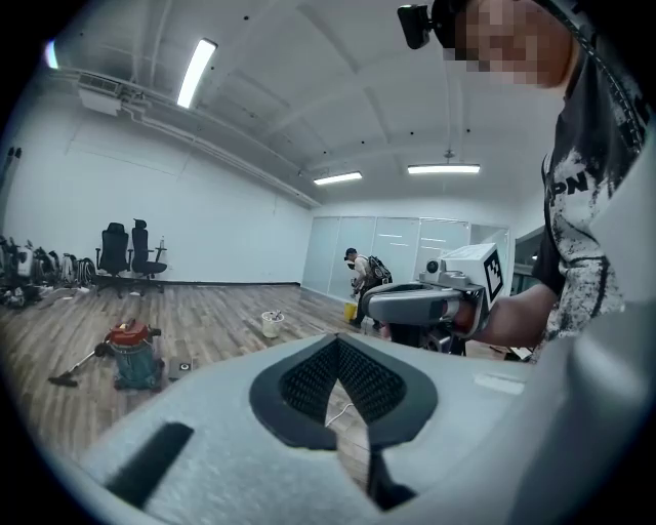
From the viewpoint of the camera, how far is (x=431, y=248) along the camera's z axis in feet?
10.35

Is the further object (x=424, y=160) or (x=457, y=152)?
(x=424, y=160)

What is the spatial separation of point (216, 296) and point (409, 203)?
4.72 metres

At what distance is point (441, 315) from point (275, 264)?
15.243 ft

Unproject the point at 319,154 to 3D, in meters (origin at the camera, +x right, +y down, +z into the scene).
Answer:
(-0.385, -2.774, 3.609)

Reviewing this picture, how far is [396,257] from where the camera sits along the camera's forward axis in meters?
3.56

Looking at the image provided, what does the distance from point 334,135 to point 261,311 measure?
3908mm

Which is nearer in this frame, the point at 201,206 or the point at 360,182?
the point at 201,206

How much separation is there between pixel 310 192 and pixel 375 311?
200.48 inches

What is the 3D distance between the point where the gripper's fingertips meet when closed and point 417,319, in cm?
6.8

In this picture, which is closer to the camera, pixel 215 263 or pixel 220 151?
pixel 220 151

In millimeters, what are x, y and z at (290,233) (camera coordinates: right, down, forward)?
(-1343, -815, 4667)

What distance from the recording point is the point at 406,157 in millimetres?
2968

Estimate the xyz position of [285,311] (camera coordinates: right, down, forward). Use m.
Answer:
(-0.893, 0.958, 2.704)

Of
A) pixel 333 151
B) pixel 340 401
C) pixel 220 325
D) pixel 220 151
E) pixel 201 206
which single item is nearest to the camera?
pixel 340 401

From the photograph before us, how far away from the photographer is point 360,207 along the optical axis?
4221 millimetres

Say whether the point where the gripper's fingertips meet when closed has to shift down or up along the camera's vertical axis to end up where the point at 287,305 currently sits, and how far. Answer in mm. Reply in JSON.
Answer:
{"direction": "down", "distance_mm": 898}

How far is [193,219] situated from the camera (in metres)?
2.53

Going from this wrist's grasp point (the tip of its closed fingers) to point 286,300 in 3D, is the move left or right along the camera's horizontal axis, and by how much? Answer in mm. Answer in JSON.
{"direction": "left", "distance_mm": 1073}

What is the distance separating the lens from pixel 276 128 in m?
2.80

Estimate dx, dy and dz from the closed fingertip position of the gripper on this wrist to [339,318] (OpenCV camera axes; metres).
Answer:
(0.106, 1.088, 2.766)

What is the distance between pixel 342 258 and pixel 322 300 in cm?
130.2

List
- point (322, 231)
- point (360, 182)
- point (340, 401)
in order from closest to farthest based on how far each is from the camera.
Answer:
point (340, 401) → point (360, 182) → point (322, 231)

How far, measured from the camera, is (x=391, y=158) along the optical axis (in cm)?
313.3

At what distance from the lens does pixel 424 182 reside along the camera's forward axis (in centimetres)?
329.4

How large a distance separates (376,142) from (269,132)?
2.54 metres

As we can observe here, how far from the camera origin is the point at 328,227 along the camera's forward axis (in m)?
4.75
